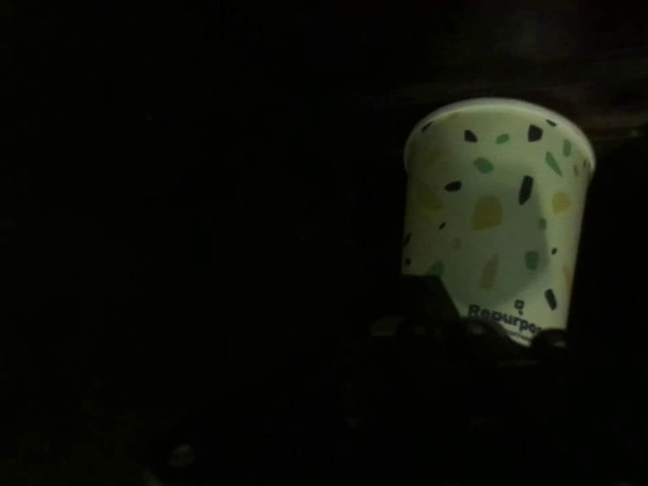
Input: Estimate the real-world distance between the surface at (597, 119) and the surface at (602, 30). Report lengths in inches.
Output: Around 1.6 in, point to point.
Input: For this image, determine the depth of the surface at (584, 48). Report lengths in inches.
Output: Maybe 7.5 in.
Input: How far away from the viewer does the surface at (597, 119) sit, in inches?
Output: About 8.3 in.
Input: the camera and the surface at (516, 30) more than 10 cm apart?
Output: Yes.
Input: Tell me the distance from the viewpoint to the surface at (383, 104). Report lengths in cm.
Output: Maybe 23.9 cm.
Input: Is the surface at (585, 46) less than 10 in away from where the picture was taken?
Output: Yes.
